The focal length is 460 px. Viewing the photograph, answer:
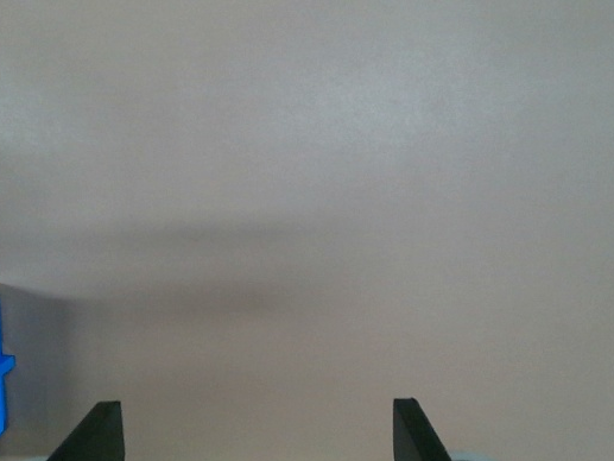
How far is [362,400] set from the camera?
685 mm

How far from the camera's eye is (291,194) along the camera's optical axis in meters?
0.637

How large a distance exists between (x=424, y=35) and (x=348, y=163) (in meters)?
0.190

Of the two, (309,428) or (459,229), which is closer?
(459,229)

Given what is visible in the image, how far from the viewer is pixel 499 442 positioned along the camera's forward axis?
695mm

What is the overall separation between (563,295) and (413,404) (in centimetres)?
61.4

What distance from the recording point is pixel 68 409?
0.688 meters

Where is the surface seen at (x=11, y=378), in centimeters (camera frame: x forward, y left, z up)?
(68.0, 45.6, -22.8)

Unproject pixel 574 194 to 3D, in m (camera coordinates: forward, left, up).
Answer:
(0.636, -0.363, 0.049)

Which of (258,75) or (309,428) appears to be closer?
(258,75)

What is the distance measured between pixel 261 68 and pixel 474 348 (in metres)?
0.495

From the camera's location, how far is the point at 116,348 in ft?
2.208

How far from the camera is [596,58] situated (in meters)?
0.609

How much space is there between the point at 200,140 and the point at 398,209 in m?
0.288

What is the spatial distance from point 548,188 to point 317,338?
0.380 m

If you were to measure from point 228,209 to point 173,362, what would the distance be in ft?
0.810

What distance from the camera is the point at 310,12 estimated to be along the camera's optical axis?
599 mm

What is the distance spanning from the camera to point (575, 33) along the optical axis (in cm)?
60.4

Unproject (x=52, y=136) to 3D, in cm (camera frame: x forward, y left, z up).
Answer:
(62.4, 35.3, 13.1)

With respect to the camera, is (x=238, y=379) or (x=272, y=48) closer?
(x=272, y=48)

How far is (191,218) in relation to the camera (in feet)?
2.107
